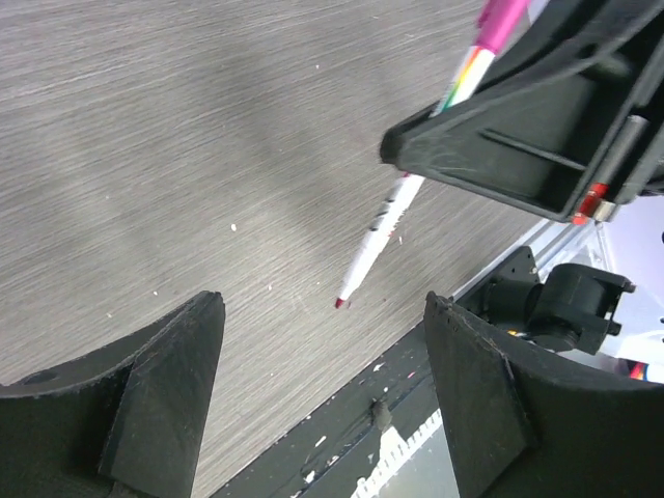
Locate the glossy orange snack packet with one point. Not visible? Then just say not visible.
not visible
